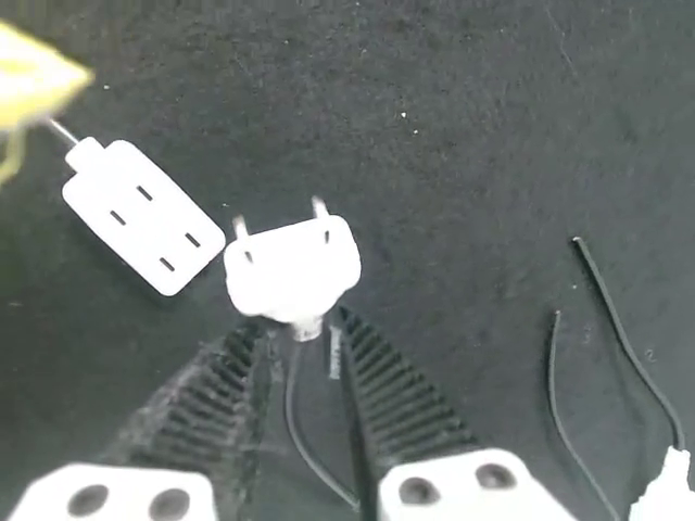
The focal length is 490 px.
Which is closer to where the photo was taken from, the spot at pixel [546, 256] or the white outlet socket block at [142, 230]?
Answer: the white outlet socket block at [142, 230]
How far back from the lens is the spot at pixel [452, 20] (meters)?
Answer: 0.203 meters
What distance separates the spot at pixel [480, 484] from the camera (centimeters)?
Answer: 7.2 centimeters
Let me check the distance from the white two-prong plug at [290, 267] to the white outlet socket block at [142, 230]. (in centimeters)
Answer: 9.9 centimeters
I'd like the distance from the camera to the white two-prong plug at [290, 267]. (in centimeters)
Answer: 9.7 centimeters
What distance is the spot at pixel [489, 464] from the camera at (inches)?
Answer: 2.9 inches
